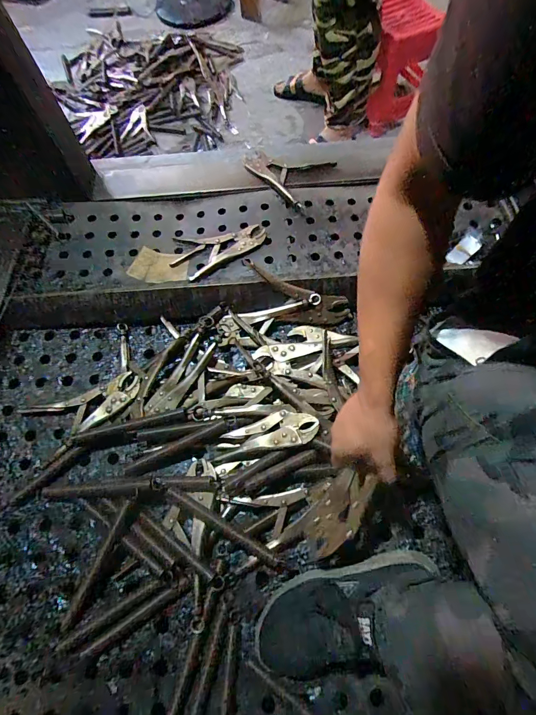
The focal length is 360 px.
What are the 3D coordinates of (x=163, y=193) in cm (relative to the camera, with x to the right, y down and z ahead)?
(-25.0, -39.2, 86.5)

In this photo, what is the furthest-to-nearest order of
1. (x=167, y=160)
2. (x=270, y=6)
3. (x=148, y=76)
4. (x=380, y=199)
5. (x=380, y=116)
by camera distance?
(x=270, y=6), (x=148, y=76), (x=380, y=116), (x=167, y=160), (x=380, y=199)

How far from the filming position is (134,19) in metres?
1.71

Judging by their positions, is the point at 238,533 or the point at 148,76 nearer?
the point at 238,533

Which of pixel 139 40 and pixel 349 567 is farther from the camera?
pixel 139 40

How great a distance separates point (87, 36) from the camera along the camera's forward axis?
1659 millimetres

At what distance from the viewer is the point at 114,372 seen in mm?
701

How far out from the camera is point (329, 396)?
0.62 m

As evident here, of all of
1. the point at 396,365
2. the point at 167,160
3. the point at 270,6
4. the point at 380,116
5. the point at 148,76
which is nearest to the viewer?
the point at 396,365

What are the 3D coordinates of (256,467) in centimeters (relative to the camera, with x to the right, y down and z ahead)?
(-1.9, 17.8, 58.6)

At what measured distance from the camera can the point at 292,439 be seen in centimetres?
58.7

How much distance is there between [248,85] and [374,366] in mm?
1559

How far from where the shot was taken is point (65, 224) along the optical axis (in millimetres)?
827

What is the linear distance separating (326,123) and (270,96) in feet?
1.17

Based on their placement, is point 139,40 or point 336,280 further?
point 139,40

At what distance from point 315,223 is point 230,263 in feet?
0.72

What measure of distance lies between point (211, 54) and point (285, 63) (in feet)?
1.05

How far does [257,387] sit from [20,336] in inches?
19.39

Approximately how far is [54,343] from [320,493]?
0.59 metres

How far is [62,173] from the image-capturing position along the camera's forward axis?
33.12 inches

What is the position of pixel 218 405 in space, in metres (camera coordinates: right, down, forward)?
(-0.087, 0.084, 0.636)

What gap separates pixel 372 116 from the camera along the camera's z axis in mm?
1291

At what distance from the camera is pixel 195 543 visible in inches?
21.87
